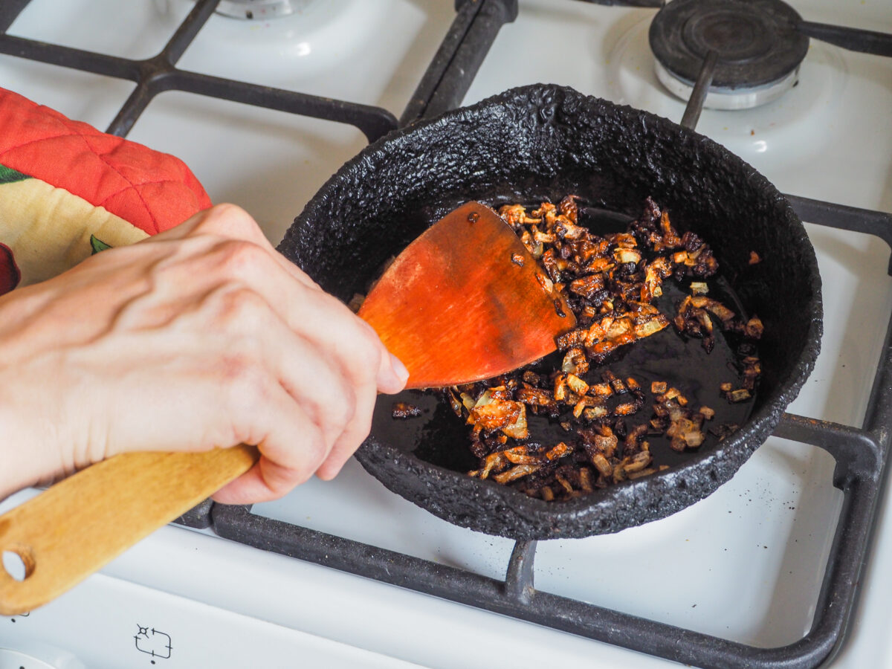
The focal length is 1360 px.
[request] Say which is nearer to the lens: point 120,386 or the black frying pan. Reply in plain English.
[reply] Point 120,386 is the nearer one.
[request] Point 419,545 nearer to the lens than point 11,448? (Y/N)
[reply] N
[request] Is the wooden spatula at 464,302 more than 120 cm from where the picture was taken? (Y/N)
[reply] N
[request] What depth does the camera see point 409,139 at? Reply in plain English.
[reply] I'd say 60.3 cm.
